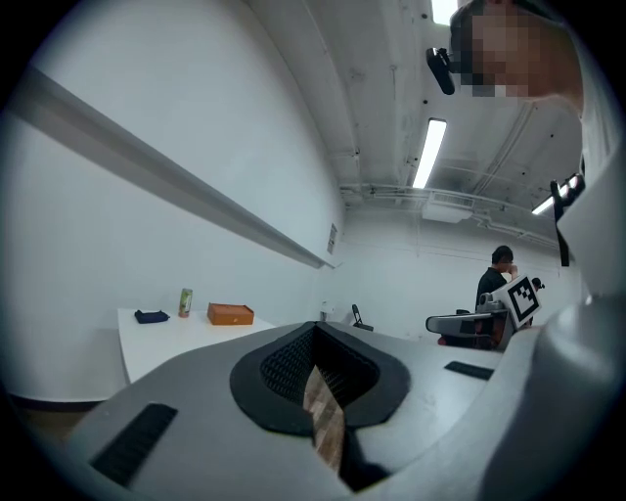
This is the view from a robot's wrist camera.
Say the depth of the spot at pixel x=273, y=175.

3.8 ft

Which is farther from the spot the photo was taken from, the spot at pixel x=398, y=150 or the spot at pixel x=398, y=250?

the spot at pixel x=398, y=250

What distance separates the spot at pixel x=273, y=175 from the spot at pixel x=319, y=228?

3.8 ft

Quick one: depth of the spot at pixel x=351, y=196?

10.1 ft

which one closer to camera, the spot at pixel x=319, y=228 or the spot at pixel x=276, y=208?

the spot at pixel x=276, y=208

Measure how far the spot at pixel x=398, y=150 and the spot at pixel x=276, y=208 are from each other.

7.2 ft

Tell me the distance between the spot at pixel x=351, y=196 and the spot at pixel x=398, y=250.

5.2 ft

